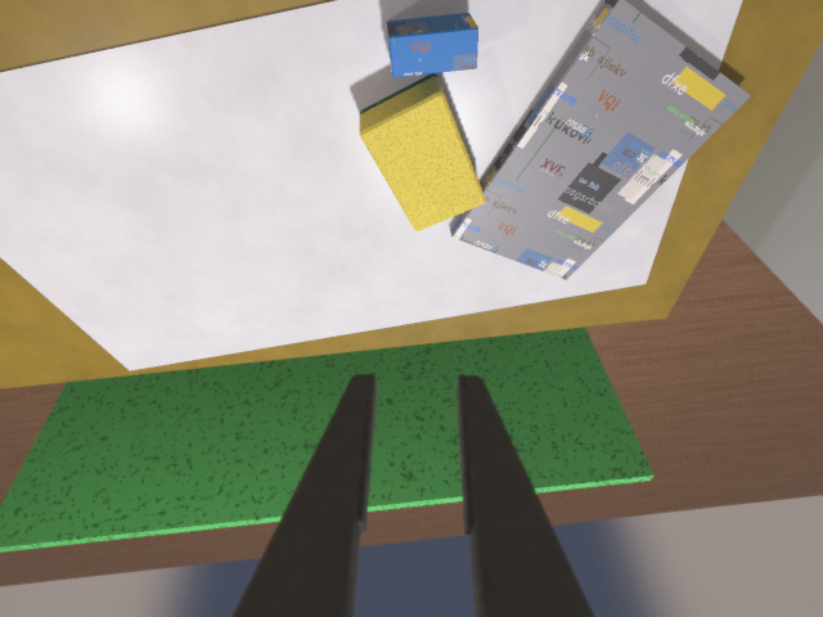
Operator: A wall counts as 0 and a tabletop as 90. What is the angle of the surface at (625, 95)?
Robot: approx. 90°
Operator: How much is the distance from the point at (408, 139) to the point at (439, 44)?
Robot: approx. 65 millimeters
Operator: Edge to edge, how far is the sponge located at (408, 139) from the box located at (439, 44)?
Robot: approx. 12 millimeters
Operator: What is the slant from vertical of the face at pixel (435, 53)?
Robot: approx. 90°
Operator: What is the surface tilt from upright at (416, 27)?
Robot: approx. 1°
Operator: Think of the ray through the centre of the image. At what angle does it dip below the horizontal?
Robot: approx. 43°
